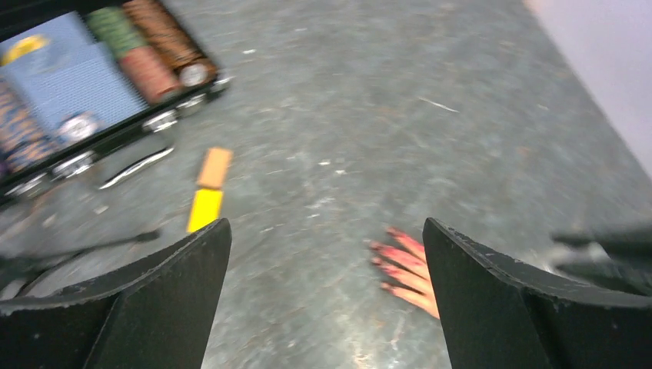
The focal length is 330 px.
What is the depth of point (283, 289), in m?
0.38
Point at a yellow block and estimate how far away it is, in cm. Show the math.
Location: (204, 213)
Opposite edges: (192, 209), (218, 214)
Size in the image = √((218 - 192)² + (214 - 209)²) = 26 px
Physical size ≈ 2.9 cm
Distance from the camera = focal length × physical size / size in the image = 330 × 2.9 / 26 = 36.8 cm
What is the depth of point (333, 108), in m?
0.49
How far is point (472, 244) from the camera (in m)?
0.11
